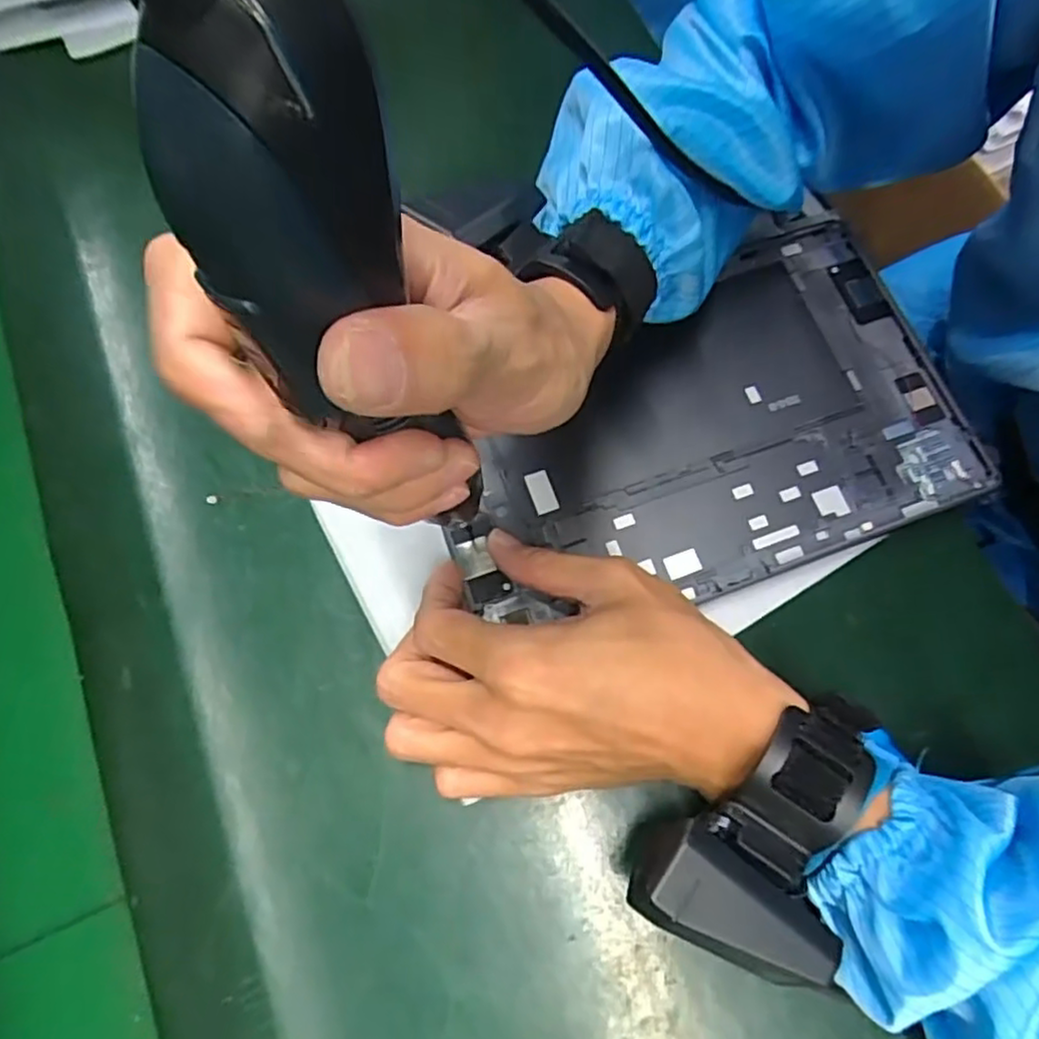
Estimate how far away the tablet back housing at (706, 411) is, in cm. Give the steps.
Endpoints: (495, 525), (886, 285)
Real size ≈ 22.3 cm
Size in the image = √((886 − 495)² + (525 − 285)²) = 459 px
Focal length ≈ 700 px
Depth = focal length × real size / size in the image = 700 × 22.3 / 459 = 34.0 cm
